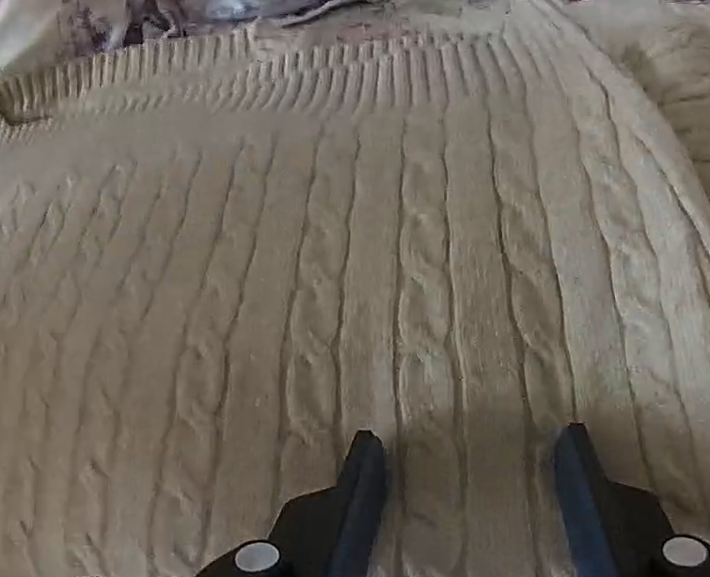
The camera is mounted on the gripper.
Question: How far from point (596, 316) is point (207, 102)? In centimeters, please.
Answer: 18.1 centimeters.

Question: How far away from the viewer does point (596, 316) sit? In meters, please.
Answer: 0.120 meters.

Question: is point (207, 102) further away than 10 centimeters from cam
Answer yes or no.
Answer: Yes.

